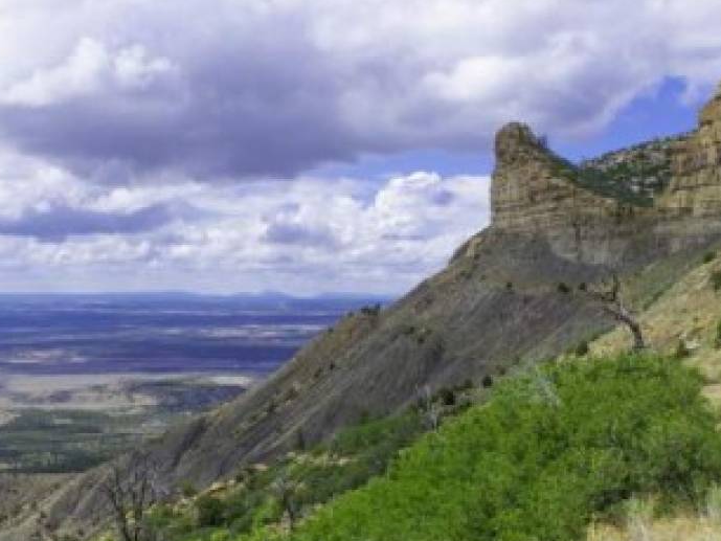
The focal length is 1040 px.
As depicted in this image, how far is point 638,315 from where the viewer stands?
65390 millimetres

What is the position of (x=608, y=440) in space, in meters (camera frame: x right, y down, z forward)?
(4.47, 3.06, 18.59)

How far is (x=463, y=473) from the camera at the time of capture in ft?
63.3

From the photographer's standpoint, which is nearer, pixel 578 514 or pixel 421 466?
pixel 578 514

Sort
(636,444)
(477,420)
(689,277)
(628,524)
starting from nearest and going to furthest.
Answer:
(628,524) → (636,444) → (477,420) → (689,277)

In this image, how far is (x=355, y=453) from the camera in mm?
72581

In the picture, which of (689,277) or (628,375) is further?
(689,277)

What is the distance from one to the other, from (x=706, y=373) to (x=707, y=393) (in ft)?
20.5

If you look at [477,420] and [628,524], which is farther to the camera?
[477,420]

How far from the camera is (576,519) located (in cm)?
1614

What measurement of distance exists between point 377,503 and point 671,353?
2797 cm

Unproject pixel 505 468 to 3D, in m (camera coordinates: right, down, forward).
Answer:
(2.55, 3.47, 18.08)

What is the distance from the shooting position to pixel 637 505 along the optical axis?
53.1 feet

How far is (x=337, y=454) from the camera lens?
2980 inches

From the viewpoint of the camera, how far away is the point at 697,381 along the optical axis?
23579 millimetres

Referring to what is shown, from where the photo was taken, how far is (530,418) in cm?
2002

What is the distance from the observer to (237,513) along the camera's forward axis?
225ft

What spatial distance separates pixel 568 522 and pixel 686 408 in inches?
187

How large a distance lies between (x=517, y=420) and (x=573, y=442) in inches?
83.5

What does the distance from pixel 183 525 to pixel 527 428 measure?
55.0 meters

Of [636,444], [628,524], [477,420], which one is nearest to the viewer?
[628,524]

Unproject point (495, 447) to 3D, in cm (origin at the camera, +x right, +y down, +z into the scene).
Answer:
(260, 341, 1988)

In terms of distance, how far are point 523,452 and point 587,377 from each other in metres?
5.59
